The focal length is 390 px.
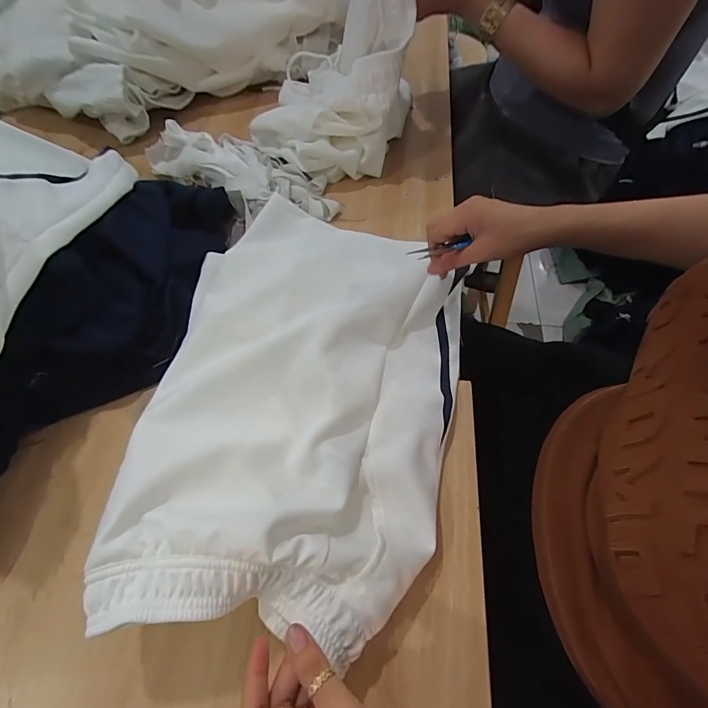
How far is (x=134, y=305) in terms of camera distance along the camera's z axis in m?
0.422

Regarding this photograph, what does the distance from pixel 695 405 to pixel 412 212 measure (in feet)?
1.488

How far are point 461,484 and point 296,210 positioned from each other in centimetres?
39.5

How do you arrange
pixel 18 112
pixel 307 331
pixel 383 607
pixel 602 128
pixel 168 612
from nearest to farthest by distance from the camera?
pixel 168 612 < pixel 383 607 < pixel 307 331 < pixel 602 128 < pixel 18 112

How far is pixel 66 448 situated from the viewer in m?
0.391

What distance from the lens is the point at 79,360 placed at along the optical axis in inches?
15.31

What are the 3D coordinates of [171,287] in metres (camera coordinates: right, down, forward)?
(-0.211, -0.077, 0.452)

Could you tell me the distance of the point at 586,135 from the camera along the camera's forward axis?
569 millimetres

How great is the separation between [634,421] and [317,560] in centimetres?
22.5

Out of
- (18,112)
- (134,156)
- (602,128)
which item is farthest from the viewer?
(18,112)

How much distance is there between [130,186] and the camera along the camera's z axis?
0.504 meters

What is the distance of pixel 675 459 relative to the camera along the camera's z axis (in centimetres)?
18.6

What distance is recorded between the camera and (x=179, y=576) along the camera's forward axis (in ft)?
0.874

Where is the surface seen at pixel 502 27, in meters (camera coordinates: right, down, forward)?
(0.186, -0.409, 0.489)

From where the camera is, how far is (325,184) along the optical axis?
0.589m

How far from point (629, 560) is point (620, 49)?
0.505m

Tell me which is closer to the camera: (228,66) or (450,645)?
(450,645)

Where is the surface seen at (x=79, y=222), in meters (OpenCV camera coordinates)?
(-0.289, -0.138, 0.411)

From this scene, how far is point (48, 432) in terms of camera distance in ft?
1.318

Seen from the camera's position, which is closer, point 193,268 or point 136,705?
point 136,705

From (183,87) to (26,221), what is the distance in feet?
1.473

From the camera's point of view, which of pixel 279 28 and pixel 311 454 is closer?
pixel 311 454

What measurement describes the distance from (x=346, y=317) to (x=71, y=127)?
669 millimetres
